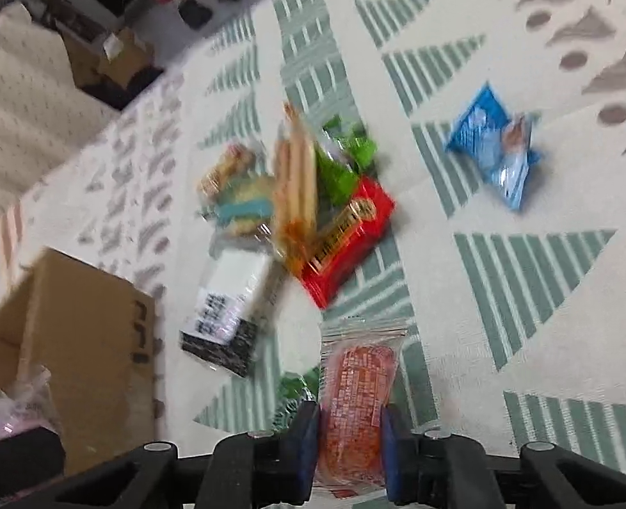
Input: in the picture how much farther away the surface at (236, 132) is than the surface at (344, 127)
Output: 83 mm.
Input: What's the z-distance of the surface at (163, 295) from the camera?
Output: 354 mm.
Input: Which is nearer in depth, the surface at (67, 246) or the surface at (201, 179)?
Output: The surface at (201, 179).
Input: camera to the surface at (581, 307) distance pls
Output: 177 mm.
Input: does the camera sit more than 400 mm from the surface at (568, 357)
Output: No.
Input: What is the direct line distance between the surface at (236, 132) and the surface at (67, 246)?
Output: 302 mm.
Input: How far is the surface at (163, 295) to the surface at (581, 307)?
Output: 288 mm.
